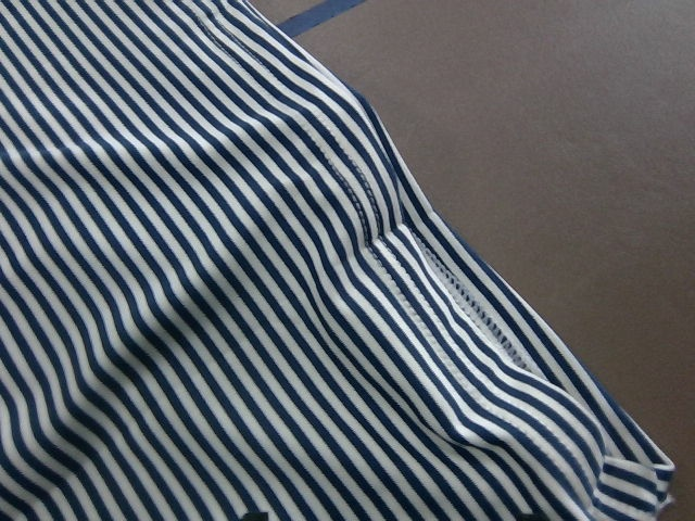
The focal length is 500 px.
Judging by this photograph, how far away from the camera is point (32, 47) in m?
0.213

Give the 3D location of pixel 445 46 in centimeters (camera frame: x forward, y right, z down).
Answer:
(21.9, 4.2, -9.3)

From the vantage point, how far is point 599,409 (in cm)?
16.7

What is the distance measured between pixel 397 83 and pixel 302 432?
0.145m

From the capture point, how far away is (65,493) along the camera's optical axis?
15.9cm

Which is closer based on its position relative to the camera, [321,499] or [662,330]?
[321,499]

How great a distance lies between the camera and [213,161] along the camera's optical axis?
187 millimetres

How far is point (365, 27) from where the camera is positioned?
223 mm

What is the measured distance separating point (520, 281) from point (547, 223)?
2.7 cm

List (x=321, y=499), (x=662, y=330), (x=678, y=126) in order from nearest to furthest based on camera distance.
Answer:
1. (x=321, y=499)
2. (x=662, y=330)
3. (x=678, y=126)

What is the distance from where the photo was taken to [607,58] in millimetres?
216

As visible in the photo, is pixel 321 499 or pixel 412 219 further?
pixel 412 219

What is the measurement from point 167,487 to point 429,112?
16.9cm

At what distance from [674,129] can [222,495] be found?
22.0 cm

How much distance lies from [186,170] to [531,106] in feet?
0.464

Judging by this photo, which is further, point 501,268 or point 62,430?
point 501,268

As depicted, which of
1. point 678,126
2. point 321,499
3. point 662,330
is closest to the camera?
point 321,499

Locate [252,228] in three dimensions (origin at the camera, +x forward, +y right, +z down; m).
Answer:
(0.176, -0.034, -0.011)

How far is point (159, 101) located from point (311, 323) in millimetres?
112

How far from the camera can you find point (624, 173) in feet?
0.650

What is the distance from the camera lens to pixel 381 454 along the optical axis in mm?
158

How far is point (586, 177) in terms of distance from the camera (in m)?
0.198

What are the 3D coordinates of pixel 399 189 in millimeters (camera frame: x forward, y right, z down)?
(189, 19, -26)
